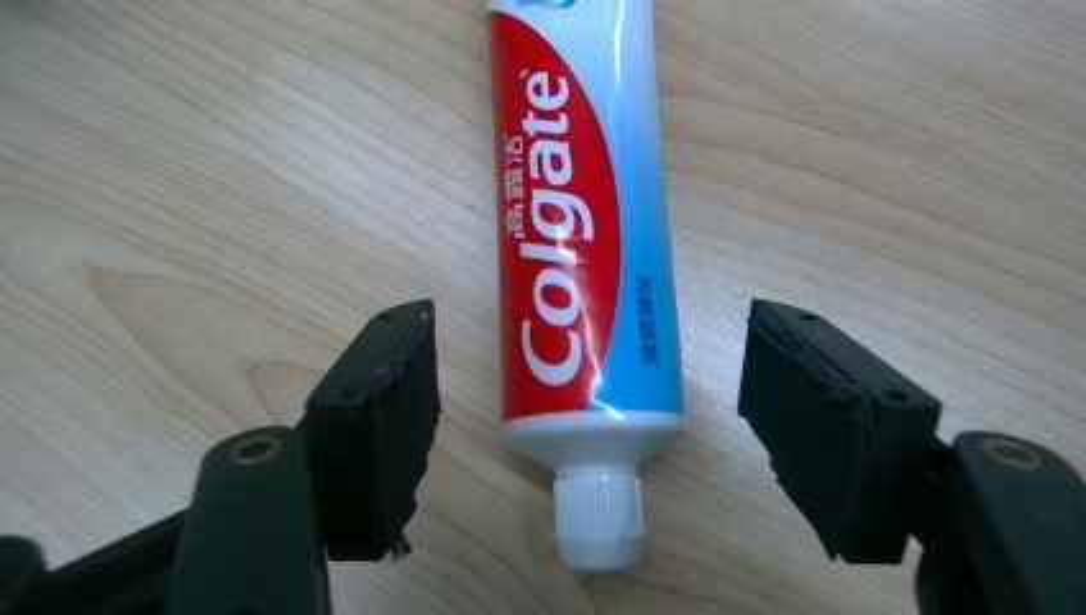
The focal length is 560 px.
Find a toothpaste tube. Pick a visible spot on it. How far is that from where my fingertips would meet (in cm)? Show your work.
Where the fingertips would meet: at (585, 349), depth ≈ 11.2 cm
Toothpaste tube: at (590, 324), depth ≈ 10.9 cm
Forward = object depth − fingertip depth = 10.9 − 11.2 = -0.3 cm
Right of the fingertips ≈ 0.1 cm
Down from the fingertips ≈ -0.5 cm
Distance = √(forward² + right² + down²) = √((-0.3)² + 0.1² + (-0.5)²) = 0.6 cm
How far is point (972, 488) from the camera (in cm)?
5.9
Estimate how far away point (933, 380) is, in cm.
13.4
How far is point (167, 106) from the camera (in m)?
0.167
